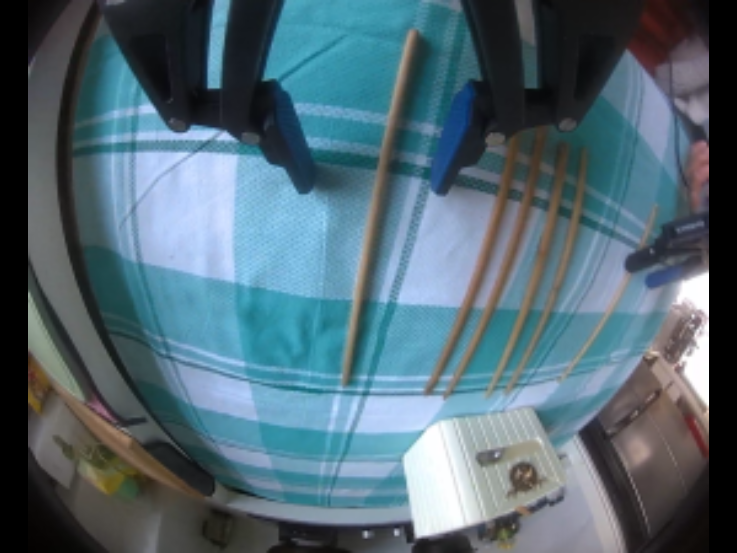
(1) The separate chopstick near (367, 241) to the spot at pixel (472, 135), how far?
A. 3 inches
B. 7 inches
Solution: A
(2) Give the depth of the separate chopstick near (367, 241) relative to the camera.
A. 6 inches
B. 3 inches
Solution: A
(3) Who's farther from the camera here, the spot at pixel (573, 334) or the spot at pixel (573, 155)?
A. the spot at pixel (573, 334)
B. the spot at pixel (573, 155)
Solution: A
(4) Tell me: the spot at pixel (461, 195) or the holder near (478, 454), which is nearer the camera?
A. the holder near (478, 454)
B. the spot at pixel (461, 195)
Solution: B
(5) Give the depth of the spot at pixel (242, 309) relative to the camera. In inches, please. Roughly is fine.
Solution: 6 inches
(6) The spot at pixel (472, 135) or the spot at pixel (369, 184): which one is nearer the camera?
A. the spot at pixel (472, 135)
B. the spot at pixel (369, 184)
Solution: A
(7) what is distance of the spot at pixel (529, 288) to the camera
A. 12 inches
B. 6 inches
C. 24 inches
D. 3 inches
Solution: B
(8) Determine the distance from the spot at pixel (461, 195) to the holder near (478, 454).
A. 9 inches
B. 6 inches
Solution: A
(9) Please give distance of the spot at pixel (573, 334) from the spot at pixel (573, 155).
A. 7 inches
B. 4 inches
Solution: A
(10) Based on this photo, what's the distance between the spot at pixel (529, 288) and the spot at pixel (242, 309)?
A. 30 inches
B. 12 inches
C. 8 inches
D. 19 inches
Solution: C
